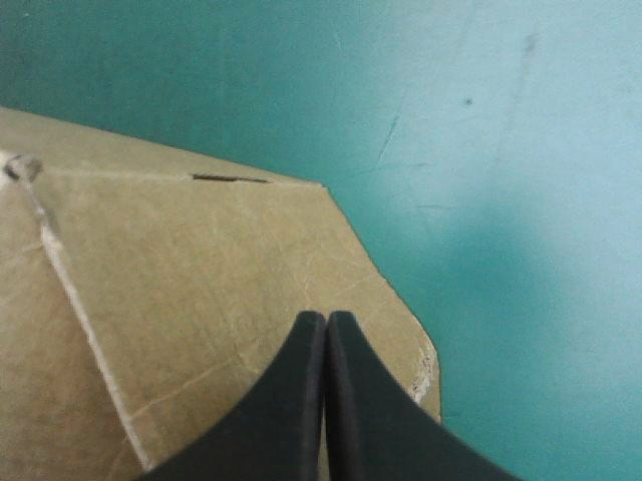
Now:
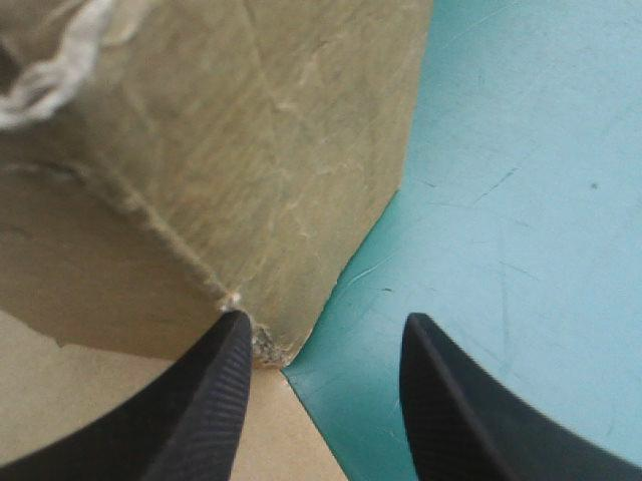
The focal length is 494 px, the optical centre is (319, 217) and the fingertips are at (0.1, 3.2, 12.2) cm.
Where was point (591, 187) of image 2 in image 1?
[467, 104]
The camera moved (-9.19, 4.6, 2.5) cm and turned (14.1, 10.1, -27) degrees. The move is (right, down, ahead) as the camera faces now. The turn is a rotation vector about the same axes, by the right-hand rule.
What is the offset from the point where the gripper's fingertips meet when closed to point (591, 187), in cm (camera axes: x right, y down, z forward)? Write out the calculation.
Match in image 1: (467, 104)
Lens distortion: small
Corrected for the turn = (467, 104) rotated by (-14.1, -10.1, 27) degrees = (383, 281)
Disparity in x = 383 - 591 = -208 px
Pixels from centre = 383 - 319 = 64 px
Depth = (focal length · move right - pixels from centre · move ahead) / disparity = (494 · (-9.19) - 64 · 2.5) / (-208) = (-4539.86 - 160) / (-208) = -4699.86 / (-208) = 22.6 cm
Right of the camera ≈ 12.3 cm
Down from the camera ≈ -1.3 cm
Offset = (right, down, depth) - fingertips = (12.3, -1.3, 22.6) - (0.1, 3.2, 12.2) = (12.2, -4.5, 10.4) cm
Would closing now pinch that exact spot? no
